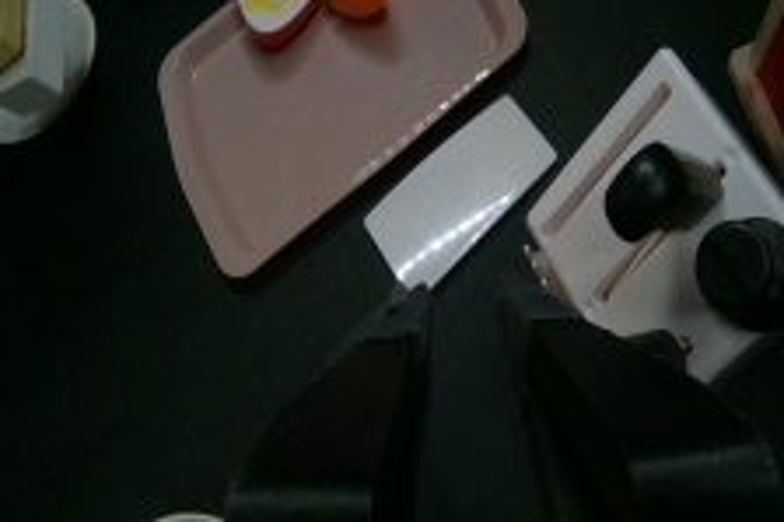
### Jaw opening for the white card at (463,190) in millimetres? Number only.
55

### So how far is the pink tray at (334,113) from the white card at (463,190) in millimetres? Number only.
98

